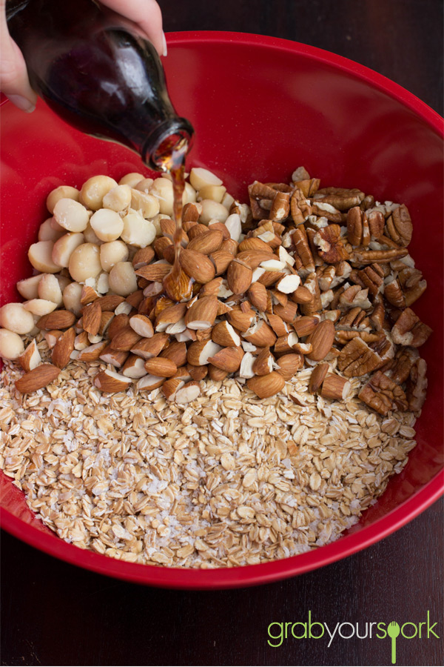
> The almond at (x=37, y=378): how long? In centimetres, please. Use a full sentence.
Lengthwise, the almond at (x=37, y=378) comes in at around 2.3cm.
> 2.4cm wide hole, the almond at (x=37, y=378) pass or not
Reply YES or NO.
YES
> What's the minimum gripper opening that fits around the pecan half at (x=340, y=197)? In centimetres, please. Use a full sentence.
The pecan half at (x=340, y=197) has a width of 1.2cm.
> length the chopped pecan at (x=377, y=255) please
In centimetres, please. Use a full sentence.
Measured along its longest side, the chopped pecan at (x=377, y=255) is about 3.1cm.
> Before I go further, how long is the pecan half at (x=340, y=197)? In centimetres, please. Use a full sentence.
The longest visible dimension of the pecan half at (x=340, y=197) is 2.6cm.
